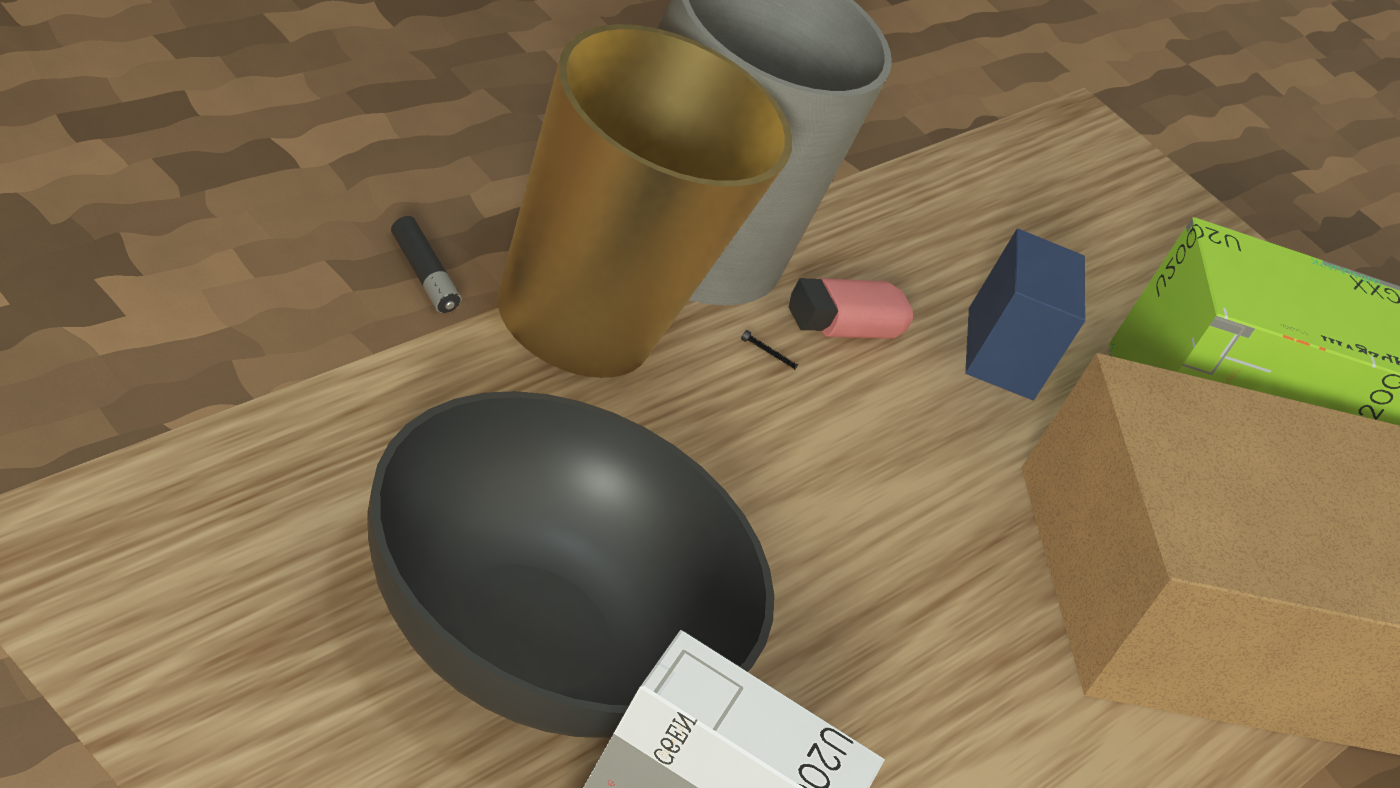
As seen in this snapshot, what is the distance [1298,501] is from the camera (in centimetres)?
94.1

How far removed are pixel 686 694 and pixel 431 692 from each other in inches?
4.69

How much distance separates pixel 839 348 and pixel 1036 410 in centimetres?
9.0

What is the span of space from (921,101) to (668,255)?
326 mm

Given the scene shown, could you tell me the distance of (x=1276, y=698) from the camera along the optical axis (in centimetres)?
93.0

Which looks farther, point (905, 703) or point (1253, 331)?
point (1253, 331)

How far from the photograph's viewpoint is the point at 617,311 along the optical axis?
36.01 inches

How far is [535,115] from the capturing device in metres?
1.054

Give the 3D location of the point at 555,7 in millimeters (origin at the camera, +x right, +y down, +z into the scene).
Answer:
(-65, -175, 1122)

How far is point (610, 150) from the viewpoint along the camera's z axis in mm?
864

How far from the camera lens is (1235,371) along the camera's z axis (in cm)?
101.7

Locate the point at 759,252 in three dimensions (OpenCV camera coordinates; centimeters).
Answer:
(2.4, -5.7, 99.2)

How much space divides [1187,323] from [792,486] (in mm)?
195

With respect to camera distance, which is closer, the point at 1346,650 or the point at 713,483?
the point at 713,483

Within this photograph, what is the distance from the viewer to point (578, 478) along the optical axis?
86.5cm

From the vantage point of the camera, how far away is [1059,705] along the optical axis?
2.983ft

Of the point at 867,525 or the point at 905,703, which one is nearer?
the point at 905,703
